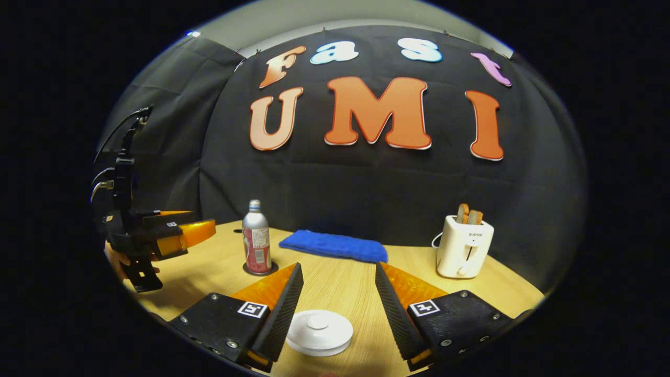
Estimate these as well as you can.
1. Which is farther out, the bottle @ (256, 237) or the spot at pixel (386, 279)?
The bottle @ (256, 237), by depth.
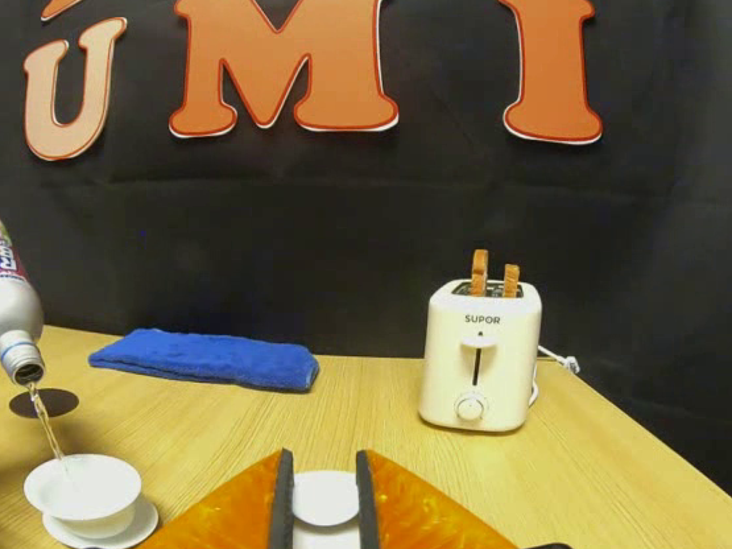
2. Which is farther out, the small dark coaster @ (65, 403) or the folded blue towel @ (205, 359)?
The folded blue towel, by depth.
